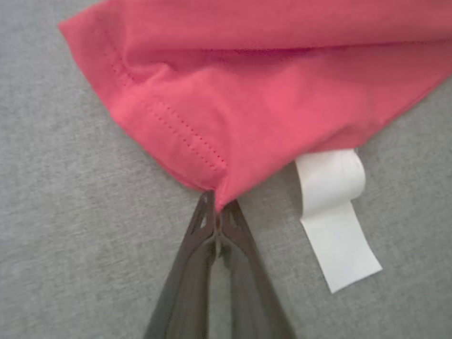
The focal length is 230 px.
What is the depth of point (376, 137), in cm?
11.5
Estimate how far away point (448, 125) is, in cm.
12.0
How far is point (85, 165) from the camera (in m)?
0.104
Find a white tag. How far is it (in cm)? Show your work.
Position in the image: (332, 210)
Edge pixels: (324, 152), (348, 285)
Size in the image = √((348 - 324)² + (285 - 152)²) = 135 px
True size ≈ 5.9 cm
Depth = focal length · true size / size in the image = 230 · 5.9 / 135 = 10.1 cm
